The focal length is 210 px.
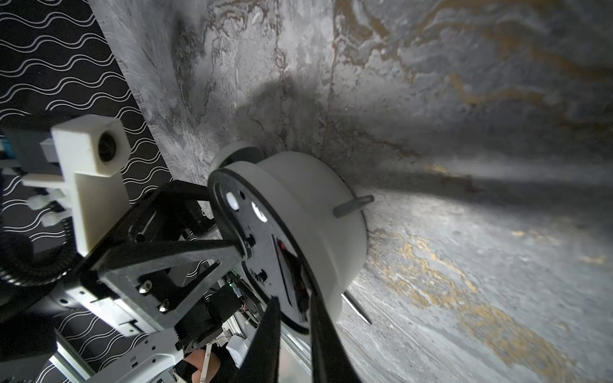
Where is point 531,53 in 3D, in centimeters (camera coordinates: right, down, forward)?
(6.6, -3.5, 6.0)

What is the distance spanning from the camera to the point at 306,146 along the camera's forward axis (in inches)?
5.59

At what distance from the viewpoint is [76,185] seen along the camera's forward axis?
13.1cm

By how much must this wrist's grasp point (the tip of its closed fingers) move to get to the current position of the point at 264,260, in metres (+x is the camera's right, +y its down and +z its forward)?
(-0.022, -0.007, 0.042)

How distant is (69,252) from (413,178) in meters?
0.232

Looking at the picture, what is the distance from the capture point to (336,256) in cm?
10.7

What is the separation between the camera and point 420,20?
0.243 feet

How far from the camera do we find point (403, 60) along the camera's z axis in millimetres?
83

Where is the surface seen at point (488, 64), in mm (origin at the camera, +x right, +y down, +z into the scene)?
(60, -36, 66)

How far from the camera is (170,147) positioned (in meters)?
0.452

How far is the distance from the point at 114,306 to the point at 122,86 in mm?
632

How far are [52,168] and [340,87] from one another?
0.568ft

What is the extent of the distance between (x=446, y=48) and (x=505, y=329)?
0.115 meters

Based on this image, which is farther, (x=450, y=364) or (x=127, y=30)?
(x=127, y=30)

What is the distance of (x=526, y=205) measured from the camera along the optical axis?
2.90 inches

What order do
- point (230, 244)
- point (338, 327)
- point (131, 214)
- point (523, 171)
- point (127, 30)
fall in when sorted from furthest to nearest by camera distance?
1. point (127, 30)
2. point (338, 327)
3. point (131, 214)
4. point (230, 244)
5. point (523, 171)

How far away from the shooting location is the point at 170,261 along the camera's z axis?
0.448 ft

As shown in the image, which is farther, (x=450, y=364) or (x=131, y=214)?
(x=131, y=214)

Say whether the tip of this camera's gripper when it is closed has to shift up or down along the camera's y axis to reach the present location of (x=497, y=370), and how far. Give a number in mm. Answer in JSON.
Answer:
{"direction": "down", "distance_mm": 35}

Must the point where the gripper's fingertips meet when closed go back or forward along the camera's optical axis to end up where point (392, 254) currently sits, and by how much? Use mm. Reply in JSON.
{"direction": "forward", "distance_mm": 31}

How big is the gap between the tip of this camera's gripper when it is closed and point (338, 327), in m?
0.157

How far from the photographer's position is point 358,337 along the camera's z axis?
0.650 feet

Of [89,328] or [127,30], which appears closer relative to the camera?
[127,30]

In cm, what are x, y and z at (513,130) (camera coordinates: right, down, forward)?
(6.9, -1.7, 6.8)

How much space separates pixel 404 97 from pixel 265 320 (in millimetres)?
98

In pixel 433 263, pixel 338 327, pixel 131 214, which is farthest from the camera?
pixel 338 327
